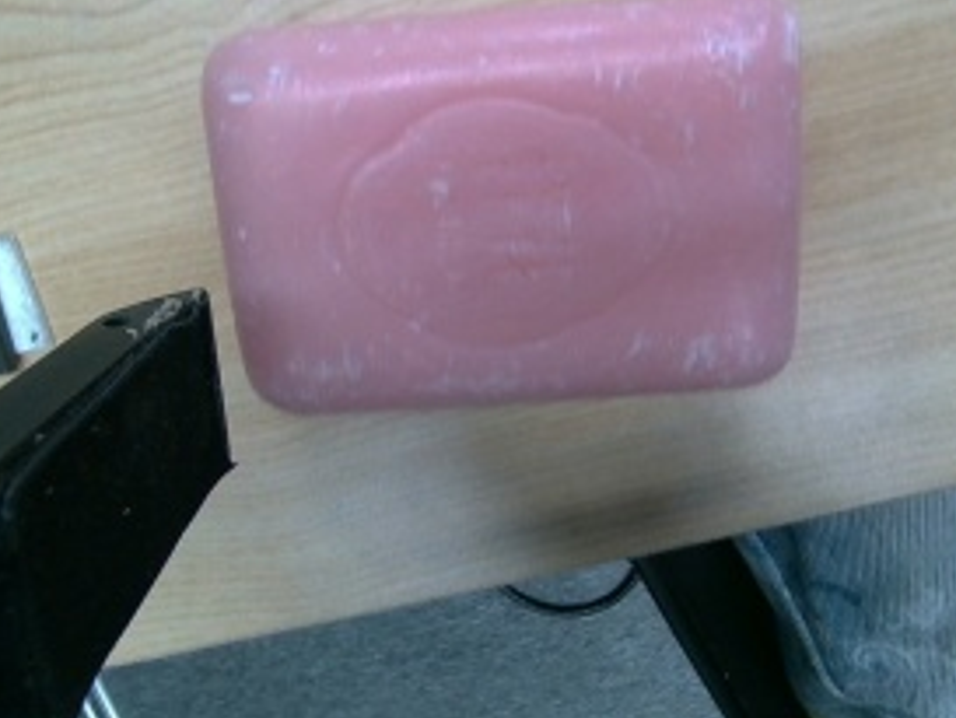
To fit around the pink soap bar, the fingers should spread five centimetres.
